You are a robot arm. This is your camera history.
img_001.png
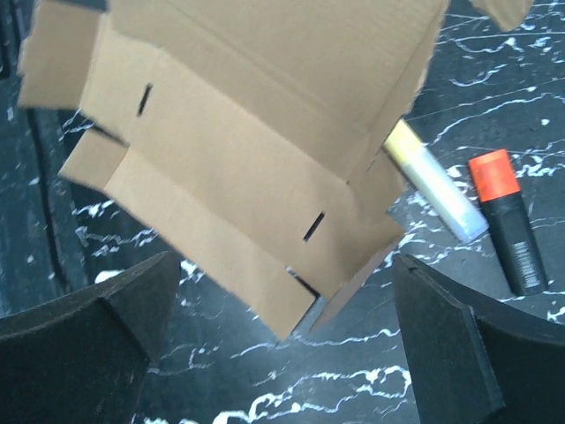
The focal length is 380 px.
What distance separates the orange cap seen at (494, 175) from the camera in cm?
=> 26.6cm
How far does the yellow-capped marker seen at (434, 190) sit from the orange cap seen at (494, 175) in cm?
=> 4.2cm
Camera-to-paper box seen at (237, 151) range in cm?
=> 30.5cm
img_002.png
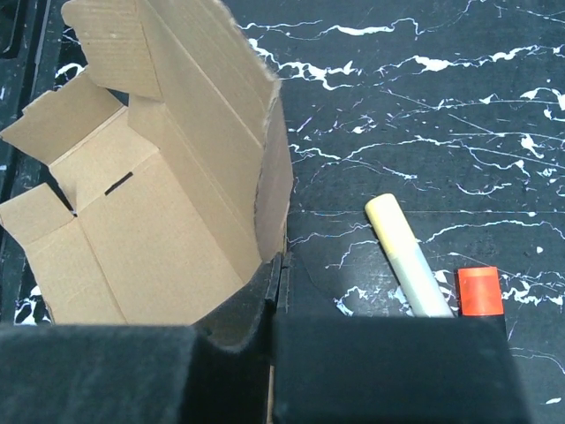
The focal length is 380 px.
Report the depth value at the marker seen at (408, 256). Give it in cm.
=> 26.7cm
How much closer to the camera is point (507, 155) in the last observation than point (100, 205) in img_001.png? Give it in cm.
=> 8.3cm
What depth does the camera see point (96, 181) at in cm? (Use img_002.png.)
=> 33.4cm
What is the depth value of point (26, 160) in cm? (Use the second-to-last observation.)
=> 39.8cm
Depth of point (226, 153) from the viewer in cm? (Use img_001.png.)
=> 30.9cm
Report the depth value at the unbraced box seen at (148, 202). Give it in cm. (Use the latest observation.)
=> 31.9cm
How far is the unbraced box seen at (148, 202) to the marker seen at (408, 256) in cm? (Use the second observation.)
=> 20.9cm
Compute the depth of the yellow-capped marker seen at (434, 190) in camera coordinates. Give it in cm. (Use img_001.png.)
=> 27.8cm
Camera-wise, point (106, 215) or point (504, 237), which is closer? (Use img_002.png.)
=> Point (504, 237)
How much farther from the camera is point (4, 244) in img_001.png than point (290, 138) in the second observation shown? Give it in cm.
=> 7.9cm
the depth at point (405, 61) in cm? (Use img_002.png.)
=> 31.7cm
